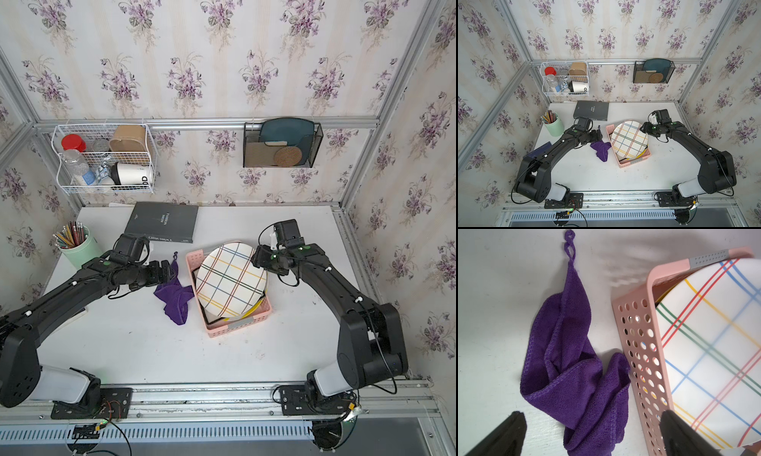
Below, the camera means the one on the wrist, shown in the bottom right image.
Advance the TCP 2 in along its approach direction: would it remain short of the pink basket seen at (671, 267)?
Yes.

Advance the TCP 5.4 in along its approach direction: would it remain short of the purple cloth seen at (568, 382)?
No.

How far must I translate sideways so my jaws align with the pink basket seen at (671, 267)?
8 cm to the right.

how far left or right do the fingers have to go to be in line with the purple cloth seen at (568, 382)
3 cm to the left.

